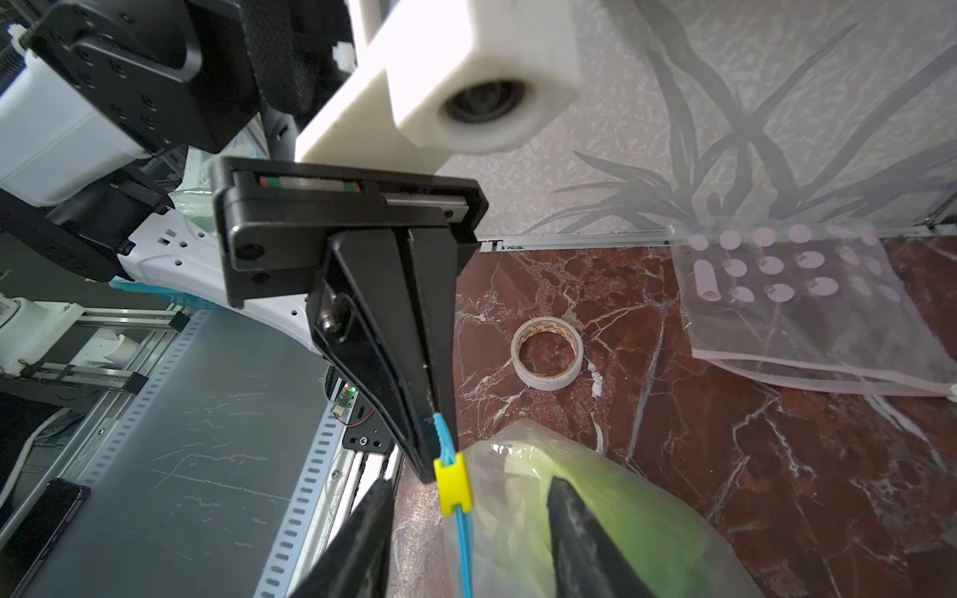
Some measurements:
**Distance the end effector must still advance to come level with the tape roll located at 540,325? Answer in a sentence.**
The tape roll located at 540,325 lies ahead of the gripper tips, along the gripper axis, by 34.8 cm.

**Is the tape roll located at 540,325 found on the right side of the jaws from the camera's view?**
yes

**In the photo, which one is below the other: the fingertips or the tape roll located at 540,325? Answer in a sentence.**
The fingertips appear below the tape roll located at 540,325 in the photo.

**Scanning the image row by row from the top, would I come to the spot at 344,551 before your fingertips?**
No.

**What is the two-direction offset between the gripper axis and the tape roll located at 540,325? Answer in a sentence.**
In the gripper frame, pointing the fingers straight at the tape roll located at 540,325 calls for a shift of 9.9 cm right and 15.1 cm down.

